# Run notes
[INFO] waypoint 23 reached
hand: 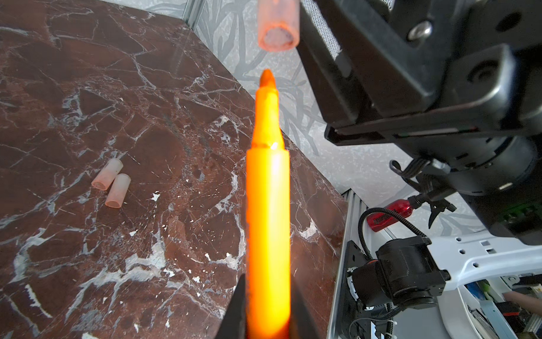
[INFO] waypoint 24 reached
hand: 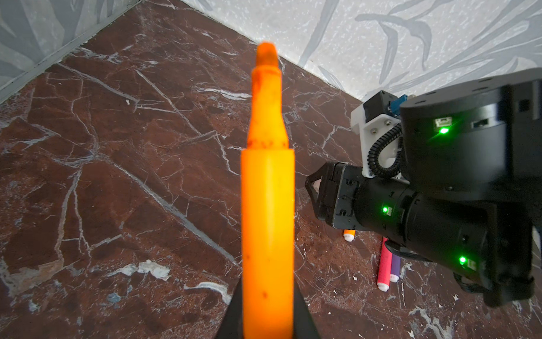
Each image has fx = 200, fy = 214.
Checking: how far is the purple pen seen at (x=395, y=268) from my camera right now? 31.3 centimetres
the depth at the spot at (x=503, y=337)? 35.2 centimetres
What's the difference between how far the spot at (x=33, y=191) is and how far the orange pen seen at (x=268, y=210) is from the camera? 14.7 centimetres
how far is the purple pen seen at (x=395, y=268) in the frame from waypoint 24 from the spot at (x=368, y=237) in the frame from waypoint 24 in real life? 5.4 centimetres
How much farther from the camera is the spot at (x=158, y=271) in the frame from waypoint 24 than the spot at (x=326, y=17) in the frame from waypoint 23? 13.2 centimetres
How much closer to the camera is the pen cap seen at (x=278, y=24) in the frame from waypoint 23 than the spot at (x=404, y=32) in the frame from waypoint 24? 37.6 centimetres
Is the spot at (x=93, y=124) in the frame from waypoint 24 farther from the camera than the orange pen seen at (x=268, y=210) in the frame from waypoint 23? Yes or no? Yes
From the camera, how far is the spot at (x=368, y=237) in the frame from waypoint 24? 33.7 centimetres
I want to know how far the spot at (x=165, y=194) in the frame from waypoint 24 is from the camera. 24.4 centimetres
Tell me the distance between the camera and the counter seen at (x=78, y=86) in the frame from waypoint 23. 27.7 centimetres
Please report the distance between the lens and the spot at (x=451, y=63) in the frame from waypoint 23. 7.7 centimetres
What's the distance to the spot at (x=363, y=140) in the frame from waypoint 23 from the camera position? 12.9 centimetres
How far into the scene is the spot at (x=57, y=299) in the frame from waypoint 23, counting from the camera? 16.4 centimetres
